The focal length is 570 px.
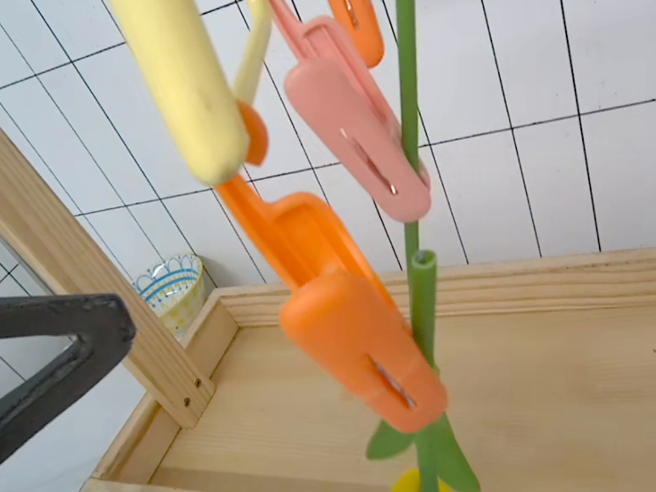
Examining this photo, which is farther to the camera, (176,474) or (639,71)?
(176,474)

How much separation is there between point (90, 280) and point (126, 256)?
1.031ft

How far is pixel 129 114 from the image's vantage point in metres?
0.651

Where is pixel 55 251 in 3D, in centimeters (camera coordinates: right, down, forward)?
(-21.0, 0.5, 48.2)

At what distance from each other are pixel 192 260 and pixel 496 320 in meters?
0.404

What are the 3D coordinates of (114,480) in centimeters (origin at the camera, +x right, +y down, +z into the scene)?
(-18.3, 19.3, 52.2)

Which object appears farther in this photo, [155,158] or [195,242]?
[195,242]

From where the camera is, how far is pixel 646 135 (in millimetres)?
444

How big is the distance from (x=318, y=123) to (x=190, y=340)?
52.0cm

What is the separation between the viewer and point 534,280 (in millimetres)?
473

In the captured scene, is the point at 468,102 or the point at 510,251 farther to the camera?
the point at 510,251

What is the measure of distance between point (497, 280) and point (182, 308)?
0.370 meters

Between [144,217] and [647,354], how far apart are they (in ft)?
1.925

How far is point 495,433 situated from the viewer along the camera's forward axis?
0.418 meters

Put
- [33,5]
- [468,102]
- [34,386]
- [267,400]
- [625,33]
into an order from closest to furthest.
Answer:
[34,386]
[625,33]
[468,102]
[267,400]
[33,5]

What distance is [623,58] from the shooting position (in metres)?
0.417

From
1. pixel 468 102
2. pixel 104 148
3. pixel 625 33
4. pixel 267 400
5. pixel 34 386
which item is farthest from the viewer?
pixel 104 148

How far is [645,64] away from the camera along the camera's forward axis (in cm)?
41.3

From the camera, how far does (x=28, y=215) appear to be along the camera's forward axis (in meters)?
0.467

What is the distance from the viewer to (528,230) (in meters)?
0.539

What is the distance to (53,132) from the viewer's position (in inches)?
28.19

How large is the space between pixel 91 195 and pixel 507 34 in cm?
54.7

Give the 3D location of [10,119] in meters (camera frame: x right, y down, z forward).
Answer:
(-0.363, -0.136, 0.728)
